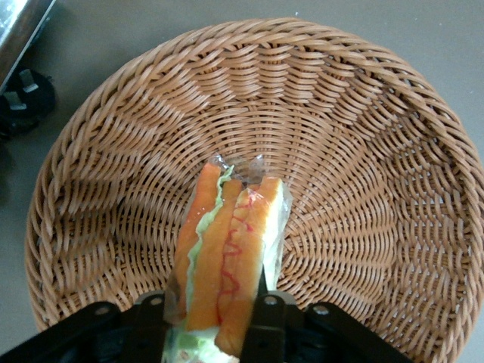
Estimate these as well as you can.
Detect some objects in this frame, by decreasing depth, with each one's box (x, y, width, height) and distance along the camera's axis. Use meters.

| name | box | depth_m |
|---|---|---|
| round wicker basket | [26, 19, 458, 343] | 0.225 |
| black plastic part | [0, 66, 55, 73] | 0.191 |
| shiny metal object | [19, 69, 20, 24] | 0.185 |
| shiny metal object | [3, 92, 24, 18] | 0.179 |

